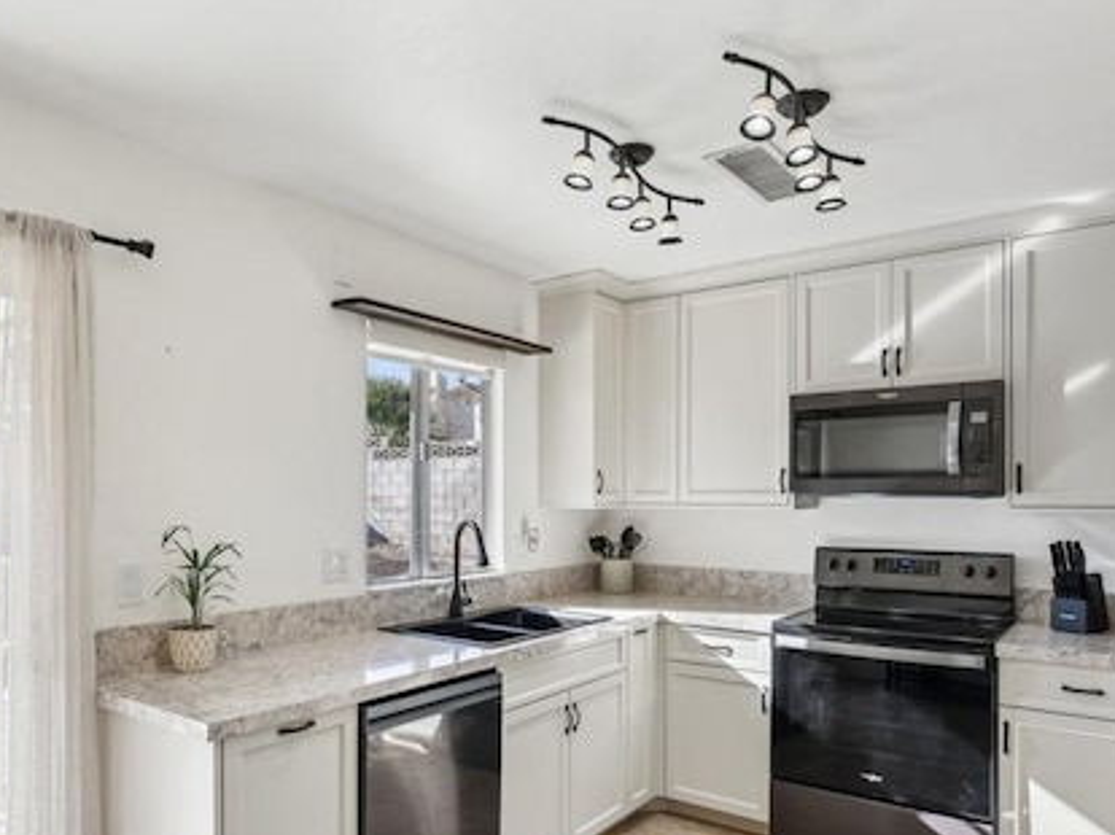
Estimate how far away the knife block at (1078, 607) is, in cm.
299.2
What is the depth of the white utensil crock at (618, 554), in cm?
425.6
